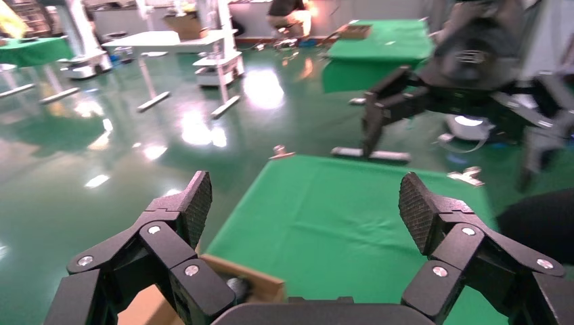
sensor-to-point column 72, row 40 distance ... 3.09 meters.
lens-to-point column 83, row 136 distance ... 2.31 meters.
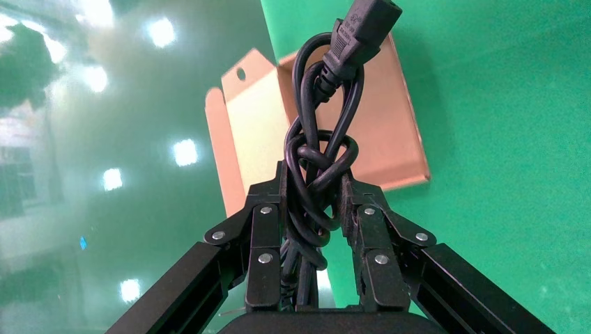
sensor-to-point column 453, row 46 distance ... 0.41 meters.
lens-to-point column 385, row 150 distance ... 0.45 meters.
